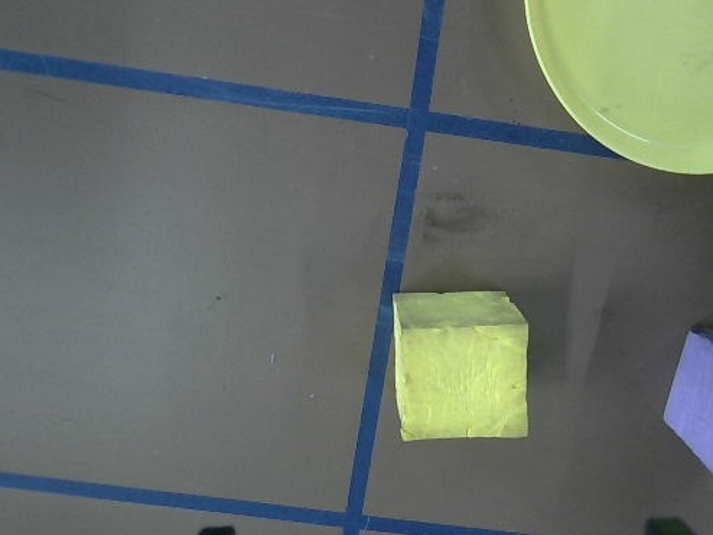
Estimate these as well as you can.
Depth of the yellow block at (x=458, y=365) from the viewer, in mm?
It's about 314 mm away.
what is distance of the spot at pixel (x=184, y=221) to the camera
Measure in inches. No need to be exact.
14 in, roughly.
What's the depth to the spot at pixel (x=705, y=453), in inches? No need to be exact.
That's 13 in.
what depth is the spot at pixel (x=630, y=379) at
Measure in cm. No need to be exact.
38 cm from the camera.
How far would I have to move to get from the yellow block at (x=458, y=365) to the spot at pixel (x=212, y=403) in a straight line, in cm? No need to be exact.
Roughly 15 cm.
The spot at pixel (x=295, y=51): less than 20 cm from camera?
no
